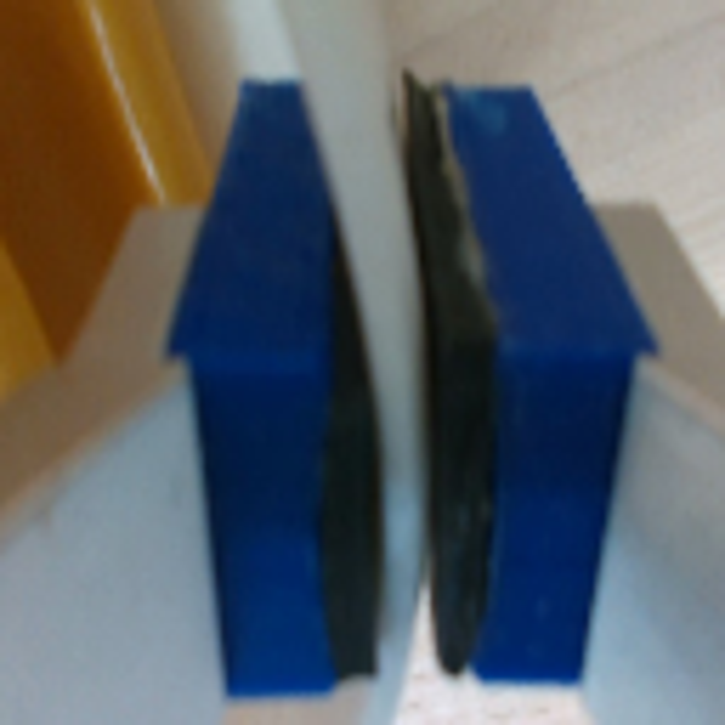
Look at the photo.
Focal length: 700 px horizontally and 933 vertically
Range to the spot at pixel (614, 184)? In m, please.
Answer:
about 0.121 meters
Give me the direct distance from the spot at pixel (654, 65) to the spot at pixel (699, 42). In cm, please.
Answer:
about 0.7 centimeters
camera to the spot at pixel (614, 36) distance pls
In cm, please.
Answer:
about 11.2 centimeters
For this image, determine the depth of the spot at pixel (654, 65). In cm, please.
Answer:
about 11.4 centimeters
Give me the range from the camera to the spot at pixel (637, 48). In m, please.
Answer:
about 0.113 meters
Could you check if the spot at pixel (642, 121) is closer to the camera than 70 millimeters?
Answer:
no
